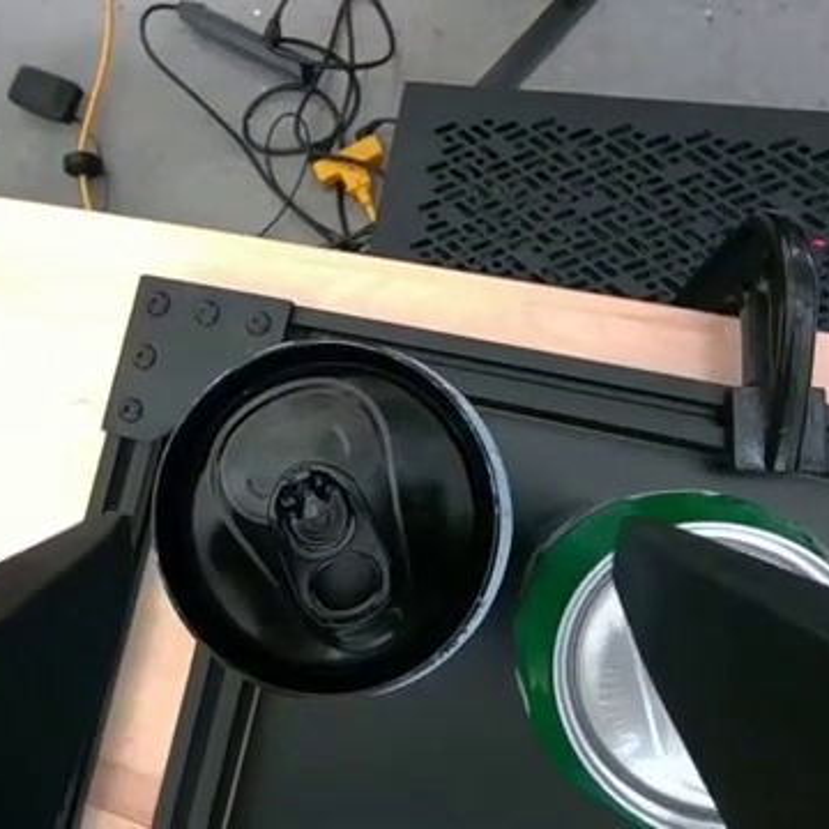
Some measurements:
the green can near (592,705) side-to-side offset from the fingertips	0.040 meters right
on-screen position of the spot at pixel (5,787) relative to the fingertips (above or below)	below
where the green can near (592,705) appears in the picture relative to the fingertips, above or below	below
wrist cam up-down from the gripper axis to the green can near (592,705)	0.036 meters down
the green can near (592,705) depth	0.130 meters
